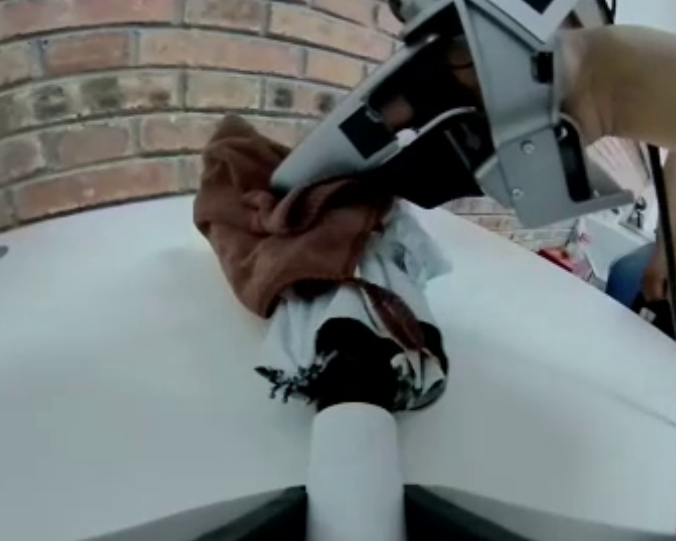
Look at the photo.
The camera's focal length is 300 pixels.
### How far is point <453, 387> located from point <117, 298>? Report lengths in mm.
251 mm

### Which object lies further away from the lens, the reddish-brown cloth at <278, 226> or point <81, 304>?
point <81, 304>

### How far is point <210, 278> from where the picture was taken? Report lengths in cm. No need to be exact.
25 cm

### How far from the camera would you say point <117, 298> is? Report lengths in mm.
208 mm

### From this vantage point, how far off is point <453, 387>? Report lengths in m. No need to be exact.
0.17 m

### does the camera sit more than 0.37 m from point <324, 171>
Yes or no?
no

